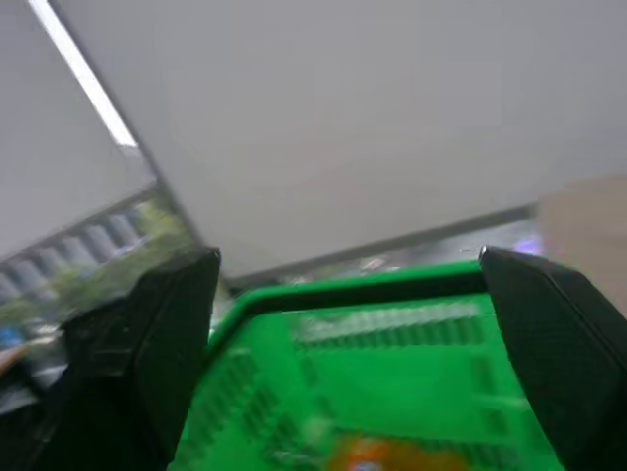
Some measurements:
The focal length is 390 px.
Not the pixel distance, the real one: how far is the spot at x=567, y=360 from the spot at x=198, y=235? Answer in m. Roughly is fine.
The distance is about 0.80 meters.
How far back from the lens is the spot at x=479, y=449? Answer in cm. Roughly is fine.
I'd estimate 26 centimeters.
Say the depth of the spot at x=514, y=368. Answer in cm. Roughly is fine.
It's 9 centimeters away.
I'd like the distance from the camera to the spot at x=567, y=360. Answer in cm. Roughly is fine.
Roughly 7 centimeters from the viewpoint.
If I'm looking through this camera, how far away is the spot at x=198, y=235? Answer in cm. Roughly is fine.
About 81 centimeters from the camera.
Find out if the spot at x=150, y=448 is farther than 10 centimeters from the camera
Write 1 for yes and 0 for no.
0
